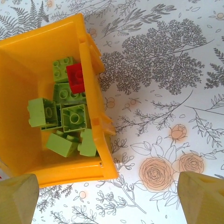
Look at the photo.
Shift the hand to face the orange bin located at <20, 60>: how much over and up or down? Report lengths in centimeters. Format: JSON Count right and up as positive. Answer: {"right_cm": -11, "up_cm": 3}
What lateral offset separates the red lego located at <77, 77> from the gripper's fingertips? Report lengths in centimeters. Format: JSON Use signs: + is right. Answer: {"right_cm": -4}
